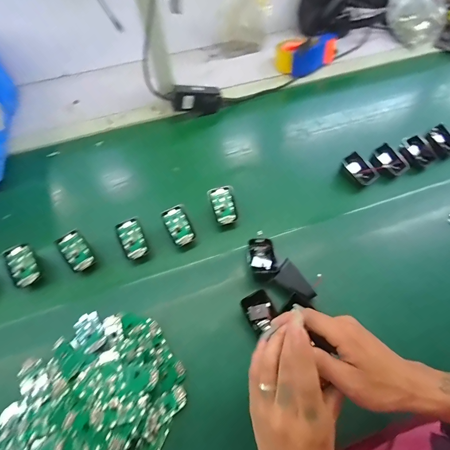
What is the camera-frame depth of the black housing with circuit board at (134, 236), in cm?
46.5
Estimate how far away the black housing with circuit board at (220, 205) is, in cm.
49.9
